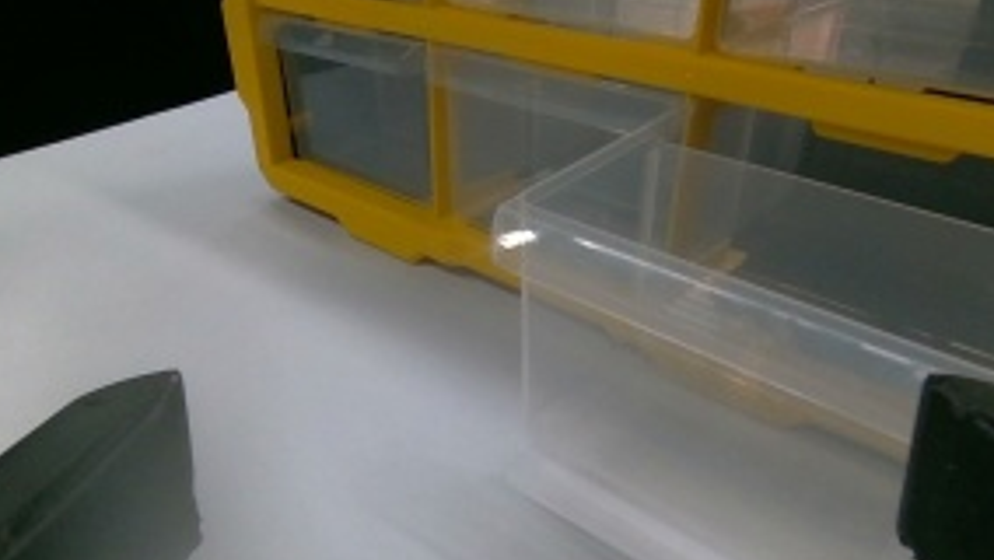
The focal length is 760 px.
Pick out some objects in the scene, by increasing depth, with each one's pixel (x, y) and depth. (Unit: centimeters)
clear plastic drawer: [512, 127]; 31.8 cm
clear plastic drawer: [355, 99]; 37.7 cm

